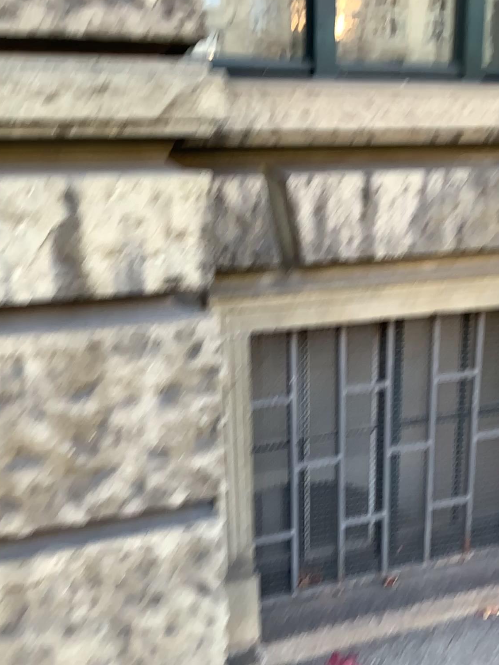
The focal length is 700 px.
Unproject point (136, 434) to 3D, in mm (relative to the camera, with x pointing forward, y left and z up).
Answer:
(1575, 254, -230)

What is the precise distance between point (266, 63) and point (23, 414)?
1.23 m

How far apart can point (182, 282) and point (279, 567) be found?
127cm

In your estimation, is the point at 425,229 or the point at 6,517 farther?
the point at 425,229

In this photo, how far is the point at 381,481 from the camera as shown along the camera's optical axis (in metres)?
2.48

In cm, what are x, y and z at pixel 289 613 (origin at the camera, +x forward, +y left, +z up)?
(235, -13, -95)

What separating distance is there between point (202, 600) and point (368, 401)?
933 millimetres

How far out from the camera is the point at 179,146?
5.64 feet

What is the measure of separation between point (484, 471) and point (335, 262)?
1128 mm

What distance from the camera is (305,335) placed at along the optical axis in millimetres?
2231

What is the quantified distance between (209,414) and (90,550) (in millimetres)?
414

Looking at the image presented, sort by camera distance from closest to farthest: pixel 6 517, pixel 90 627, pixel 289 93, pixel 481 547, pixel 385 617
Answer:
pixel 6 517 → pixel 90 627 → pixel 289 93 → pixel 385 617 → pixel 481 547

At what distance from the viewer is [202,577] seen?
1.73 m

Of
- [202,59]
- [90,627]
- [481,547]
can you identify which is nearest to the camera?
[90,627]

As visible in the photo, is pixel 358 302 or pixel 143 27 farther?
pixel 358 302

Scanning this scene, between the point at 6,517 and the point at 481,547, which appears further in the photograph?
the point at 481,547

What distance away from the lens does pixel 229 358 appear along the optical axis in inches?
77.1

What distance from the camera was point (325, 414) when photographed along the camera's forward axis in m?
2.31

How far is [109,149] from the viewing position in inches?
60.2

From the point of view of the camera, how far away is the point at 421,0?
453 cm

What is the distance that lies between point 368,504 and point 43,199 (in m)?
1.63

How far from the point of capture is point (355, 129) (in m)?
1.92

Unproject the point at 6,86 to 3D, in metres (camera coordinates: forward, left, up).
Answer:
(1.32, 0.45, 0.46)
